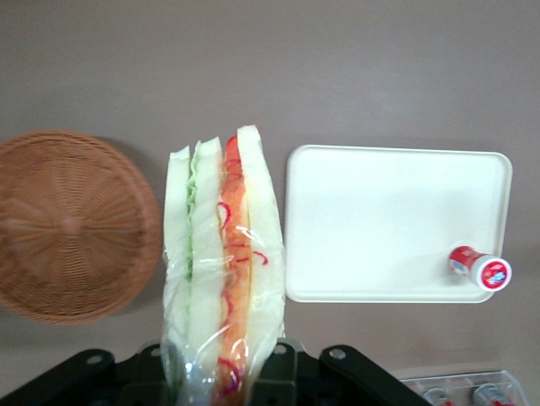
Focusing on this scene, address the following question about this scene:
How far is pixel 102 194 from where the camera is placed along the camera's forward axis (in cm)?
55.8

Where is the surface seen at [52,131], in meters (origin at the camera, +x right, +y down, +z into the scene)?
(-0.315, -0.103, 0.506)

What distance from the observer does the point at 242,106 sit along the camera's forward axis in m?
0.565

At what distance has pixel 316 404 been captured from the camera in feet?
0.342

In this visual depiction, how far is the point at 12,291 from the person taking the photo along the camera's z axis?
535 mm

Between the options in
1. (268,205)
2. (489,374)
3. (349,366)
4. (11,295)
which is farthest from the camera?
(489,374)

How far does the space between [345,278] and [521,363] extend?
377mm

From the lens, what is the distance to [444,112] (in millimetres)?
579

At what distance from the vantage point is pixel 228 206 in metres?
0.127

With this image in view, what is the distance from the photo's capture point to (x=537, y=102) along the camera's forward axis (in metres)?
0.584

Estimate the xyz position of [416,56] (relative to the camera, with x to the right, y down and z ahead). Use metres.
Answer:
(0.239, -0.238, 0.567)

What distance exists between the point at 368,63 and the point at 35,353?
2.425 ft

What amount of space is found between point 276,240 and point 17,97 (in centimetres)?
60.7

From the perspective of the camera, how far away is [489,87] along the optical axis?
578 mm

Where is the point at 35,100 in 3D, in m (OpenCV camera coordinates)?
(-0.368, -0.160, 0.550)

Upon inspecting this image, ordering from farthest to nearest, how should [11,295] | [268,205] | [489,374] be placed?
[489,374] → [11,295] → [268,205]

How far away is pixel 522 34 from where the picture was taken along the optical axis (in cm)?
57.0

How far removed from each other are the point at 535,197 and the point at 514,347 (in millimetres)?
278

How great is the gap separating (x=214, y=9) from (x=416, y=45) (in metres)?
0.328

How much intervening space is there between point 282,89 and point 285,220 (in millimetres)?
212

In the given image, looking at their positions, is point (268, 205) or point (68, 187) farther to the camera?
point (68, 187)

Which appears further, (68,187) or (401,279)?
(401,279)

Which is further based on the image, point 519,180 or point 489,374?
point 489,374
